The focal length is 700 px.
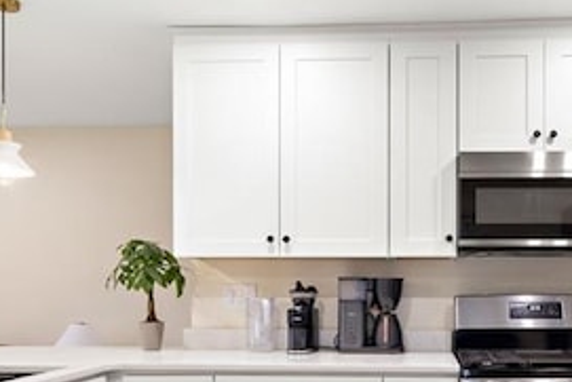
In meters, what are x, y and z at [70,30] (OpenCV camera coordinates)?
(-0.98, -0.72, 3.58)

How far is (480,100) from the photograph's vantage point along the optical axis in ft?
10.4

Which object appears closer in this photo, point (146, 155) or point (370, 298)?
point (370, 298)

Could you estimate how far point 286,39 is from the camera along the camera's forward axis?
11.1ft

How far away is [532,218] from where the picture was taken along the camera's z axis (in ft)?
9.73

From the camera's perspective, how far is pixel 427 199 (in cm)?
317

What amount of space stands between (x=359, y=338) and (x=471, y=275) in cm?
66

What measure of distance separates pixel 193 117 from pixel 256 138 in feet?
1.03

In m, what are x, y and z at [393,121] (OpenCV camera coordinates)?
(0.50, -0.31, 3.24)

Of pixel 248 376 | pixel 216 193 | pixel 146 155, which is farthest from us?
pixel 146 155

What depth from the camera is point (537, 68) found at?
3.13 m

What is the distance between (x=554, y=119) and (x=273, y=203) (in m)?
1.34

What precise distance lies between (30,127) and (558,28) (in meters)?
3.65

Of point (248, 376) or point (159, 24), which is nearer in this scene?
point (248, 376)

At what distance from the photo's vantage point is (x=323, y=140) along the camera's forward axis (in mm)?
3293

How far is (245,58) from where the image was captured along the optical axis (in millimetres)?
3419

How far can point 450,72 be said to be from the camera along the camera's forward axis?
321 centimetres

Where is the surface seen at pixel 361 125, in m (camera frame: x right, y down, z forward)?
(0.36, -0.29, 3.27)

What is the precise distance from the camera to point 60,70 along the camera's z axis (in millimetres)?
4177

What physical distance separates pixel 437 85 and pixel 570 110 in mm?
613

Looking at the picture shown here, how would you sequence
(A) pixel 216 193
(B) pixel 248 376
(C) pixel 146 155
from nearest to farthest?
1. (B) pixel 248 376
2. (A) pixel 216 193
3. (C) pixel 146 155

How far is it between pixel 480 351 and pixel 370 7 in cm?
162
